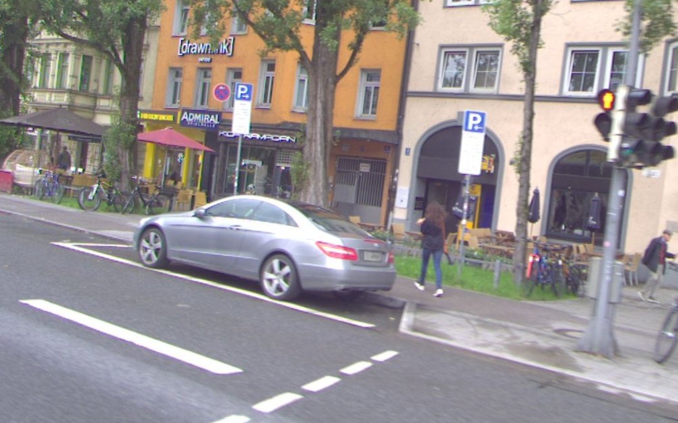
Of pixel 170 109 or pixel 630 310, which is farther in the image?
pixel 170 109

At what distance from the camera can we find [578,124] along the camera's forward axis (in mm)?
19890

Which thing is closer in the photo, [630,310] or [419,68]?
[630,310]

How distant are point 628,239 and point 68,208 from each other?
16305mm

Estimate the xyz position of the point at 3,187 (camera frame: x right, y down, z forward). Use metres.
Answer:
(-10.62, -0.74, 23.46)

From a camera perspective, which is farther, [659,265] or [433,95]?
[433,95]

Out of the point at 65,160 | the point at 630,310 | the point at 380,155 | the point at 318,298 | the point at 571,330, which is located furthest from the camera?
the point at 65,160

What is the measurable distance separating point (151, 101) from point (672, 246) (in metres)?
25.6

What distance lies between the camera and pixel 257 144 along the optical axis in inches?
1054

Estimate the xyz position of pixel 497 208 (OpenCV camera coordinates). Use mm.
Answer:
(5256, -95, 21611)

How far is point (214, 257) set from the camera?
1041 centimetres

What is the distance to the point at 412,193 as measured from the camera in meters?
23.9

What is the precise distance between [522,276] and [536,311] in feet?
5.88

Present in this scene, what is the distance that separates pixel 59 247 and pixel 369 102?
15762mm

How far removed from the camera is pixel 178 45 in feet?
108

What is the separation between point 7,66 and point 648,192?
23.6 meters

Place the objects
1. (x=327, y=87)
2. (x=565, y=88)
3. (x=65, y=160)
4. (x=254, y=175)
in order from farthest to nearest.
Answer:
(x=65, y=160) → (x=254, y=175) → (x=565, y=88) → (x=327, y=87)

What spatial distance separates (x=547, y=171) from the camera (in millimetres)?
20496

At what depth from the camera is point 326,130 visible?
55.9ft

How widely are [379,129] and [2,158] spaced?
46.6 feet

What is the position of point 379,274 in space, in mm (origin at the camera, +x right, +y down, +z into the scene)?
(596, 868, 9593)

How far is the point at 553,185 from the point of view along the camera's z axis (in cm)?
2039

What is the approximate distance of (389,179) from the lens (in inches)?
967
